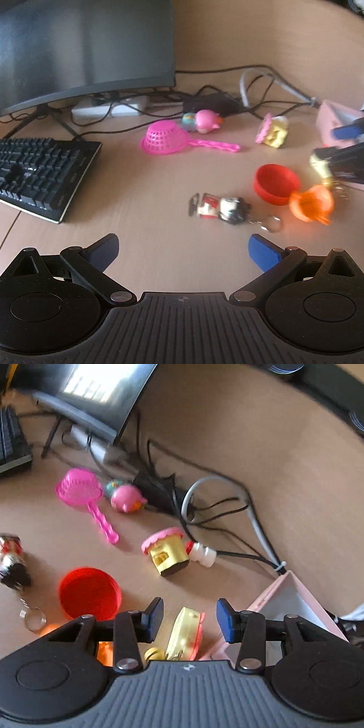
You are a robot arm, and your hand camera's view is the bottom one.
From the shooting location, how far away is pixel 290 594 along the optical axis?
0.902 feet

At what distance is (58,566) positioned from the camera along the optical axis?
20.3 centimetres

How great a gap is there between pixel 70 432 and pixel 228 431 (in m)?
0.396

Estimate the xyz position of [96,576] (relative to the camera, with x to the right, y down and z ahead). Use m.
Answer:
(-0.093, 0.032, 0.211)

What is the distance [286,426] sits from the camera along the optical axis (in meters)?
0.260

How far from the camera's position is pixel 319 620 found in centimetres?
24.6

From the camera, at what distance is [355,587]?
0.878 ft

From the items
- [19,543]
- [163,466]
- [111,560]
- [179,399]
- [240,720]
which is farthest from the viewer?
[163,466]

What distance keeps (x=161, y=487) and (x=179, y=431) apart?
0.427 feet

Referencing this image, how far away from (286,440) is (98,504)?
0.311m

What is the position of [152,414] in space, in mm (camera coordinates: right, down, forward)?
(-65, -280, 379)

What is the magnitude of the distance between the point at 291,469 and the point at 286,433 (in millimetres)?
60

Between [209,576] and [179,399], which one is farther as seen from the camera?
[179,399]

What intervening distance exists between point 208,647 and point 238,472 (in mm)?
277

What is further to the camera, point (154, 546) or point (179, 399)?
point (179, 399)

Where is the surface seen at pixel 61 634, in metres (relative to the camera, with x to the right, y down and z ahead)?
(-0.050, 0.036, 0.070)

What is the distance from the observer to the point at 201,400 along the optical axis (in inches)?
12.45

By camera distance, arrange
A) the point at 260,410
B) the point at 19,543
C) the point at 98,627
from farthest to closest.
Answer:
the point at 260,410 > the point at 19,543 > the point at 98,627

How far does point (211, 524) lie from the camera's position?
389 mm

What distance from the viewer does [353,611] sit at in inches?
10.91

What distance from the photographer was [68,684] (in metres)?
0.041

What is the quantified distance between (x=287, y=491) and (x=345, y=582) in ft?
0.633
